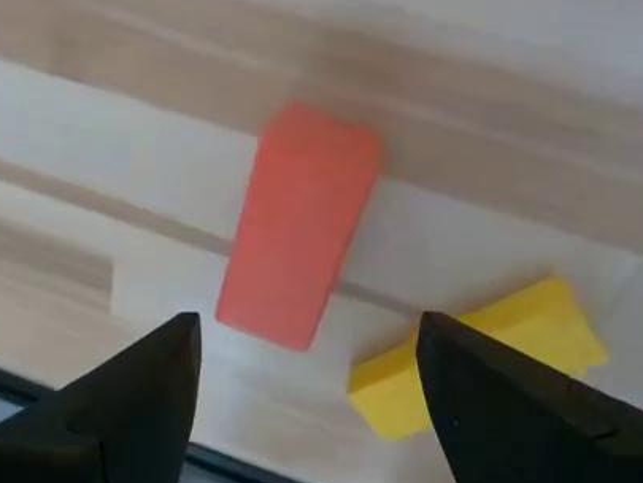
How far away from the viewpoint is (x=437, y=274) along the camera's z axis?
0.171 meters

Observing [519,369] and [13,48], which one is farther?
[13,48]

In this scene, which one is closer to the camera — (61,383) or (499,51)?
(499,51)

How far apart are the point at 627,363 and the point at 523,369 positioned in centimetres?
12.6

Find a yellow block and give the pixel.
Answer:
(531, 326)

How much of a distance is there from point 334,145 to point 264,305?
50mm

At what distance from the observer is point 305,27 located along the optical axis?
137mm

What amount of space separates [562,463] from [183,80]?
0.425 feet

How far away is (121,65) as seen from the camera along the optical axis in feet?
0.476

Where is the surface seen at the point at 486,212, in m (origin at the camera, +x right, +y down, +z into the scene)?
(0.049, -0.009, 0.159)

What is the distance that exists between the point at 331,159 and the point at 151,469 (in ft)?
0.263

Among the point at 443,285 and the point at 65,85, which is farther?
the point at 443,285

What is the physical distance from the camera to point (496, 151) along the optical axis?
5.91 inches

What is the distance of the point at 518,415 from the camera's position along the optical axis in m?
0.074

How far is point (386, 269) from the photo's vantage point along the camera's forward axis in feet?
0.564

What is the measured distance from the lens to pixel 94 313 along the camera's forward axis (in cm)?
19.4

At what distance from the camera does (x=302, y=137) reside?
0.126m

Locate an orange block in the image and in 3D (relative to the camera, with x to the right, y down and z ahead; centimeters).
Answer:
(297,227), at (-0.7, -0.4, 13.4)

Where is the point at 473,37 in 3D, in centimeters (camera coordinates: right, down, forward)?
(3.8, -5.2, 13.6)
